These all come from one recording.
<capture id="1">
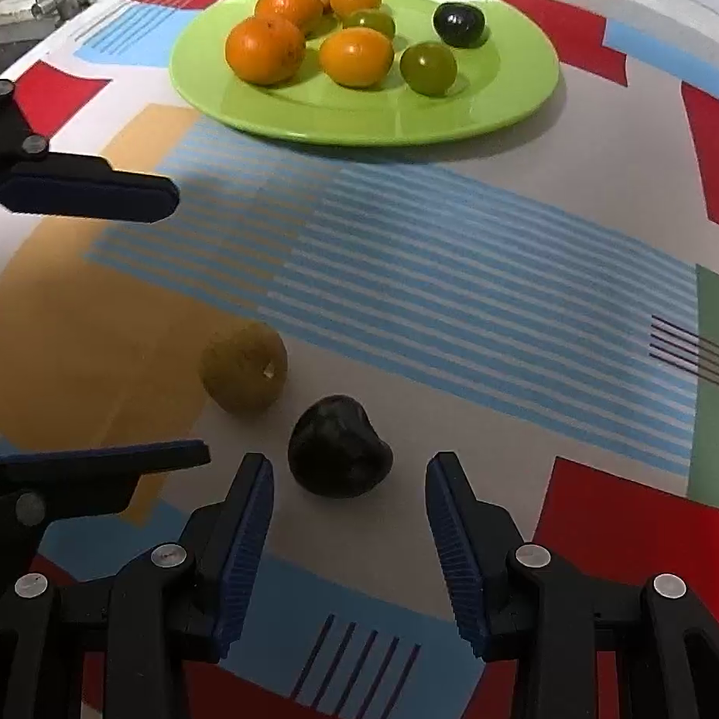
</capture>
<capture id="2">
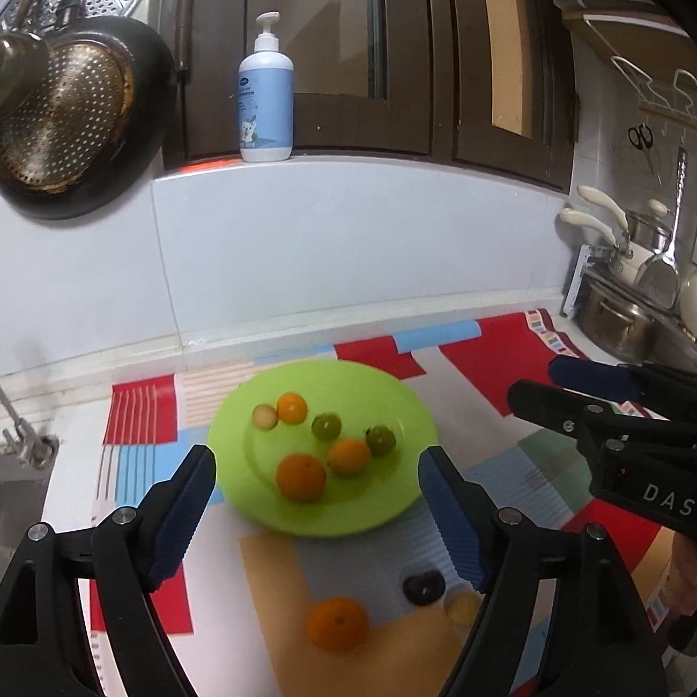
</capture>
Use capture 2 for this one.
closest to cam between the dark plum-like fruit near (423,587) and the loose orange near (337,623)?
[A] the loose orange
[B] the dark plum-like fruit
[A]
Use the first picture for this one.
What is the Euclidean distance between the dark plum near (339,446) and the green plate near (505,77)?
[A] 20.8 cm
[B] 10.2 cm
[A]
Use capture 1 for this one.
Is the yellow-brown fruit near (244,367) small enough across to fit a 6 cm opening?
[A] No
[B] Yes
[B]
